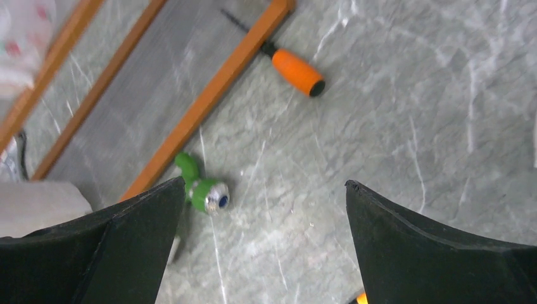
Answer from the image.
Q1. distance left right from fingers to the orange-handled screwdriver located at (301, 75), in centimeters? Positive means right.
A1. +3.3

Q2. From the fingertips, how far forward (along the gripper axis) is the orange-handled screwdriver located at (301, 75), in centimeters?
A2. 15.6

